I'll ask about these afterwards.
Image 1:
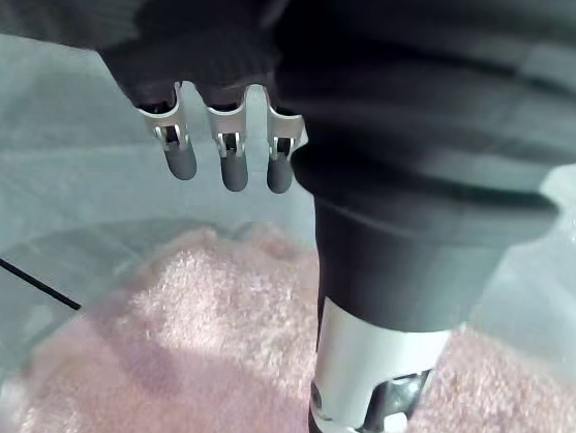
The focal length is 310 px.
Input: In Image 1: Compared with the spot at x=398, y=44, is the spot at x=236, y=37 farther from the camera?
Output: yes
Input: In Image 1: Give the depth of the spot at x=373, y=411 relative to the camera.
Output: 66 mm
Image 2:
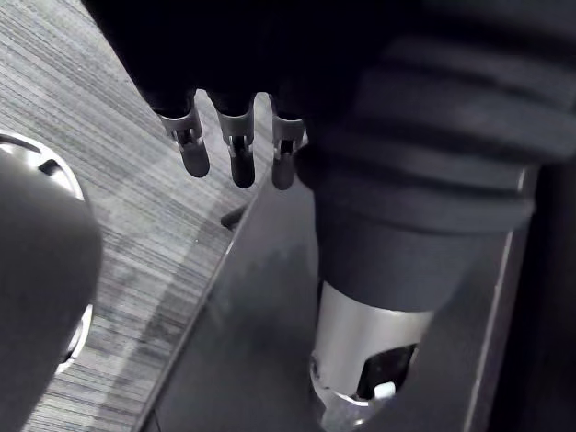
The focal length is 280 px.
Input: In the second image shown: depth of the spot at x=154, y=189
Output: 594 mm
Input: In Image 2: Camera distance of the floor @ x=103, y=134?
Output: 555 mm
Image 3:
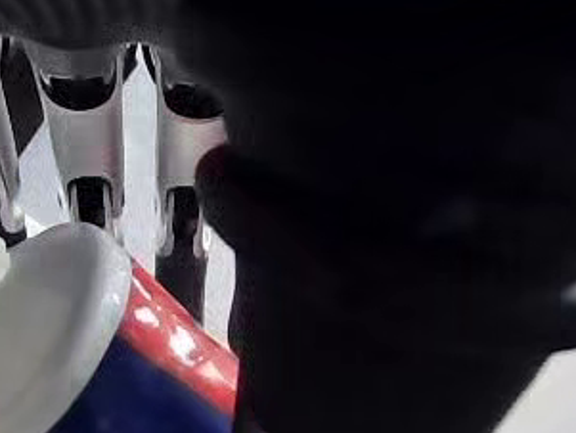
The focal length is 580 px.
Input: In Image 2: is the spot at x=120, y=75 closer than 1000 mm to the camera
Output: yes
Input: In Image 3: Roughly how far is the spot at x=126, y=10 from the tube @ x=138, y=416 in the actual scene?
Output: 60 mm
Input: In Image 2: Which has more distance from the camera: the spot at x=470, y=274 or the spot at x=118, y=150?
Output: the spot at x=118, y=150
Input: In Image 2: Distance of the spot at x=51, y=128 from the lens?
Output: 512 mm
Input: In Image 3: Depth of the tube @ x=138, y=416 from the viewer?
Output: 90 mm
